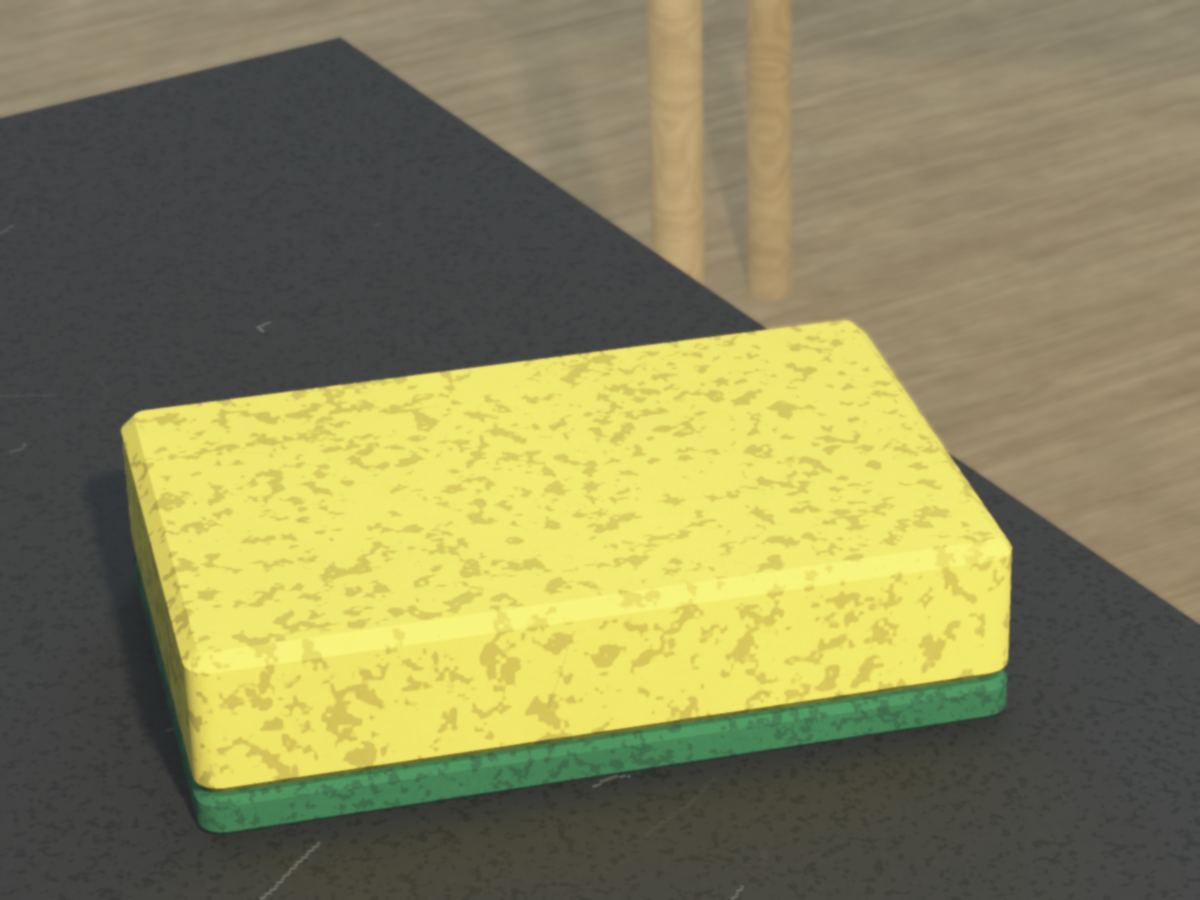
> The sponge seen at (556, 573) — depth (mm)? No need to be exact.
487 millimeters.
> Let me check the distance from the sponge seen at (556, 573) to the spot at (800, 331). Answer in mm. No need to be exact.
Around 79 millimeters.
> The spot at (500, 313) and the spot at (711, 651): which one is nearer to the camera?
the spot at (711, 651)
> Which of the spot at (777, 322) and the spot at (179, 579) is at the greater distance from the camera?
The spot at (777, 322).
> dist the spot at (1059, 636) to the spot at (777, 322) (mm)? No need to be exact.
Just about 1783 millimeters.
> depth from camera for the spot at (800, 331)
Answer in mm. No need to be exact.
I'd say 548 millimeters.
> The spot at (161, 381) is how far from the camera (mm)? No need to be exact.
600 millimeters, roughly.
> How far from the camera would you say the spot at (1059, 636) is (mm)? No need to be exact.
It's roughly 522 millimeters from the lens.
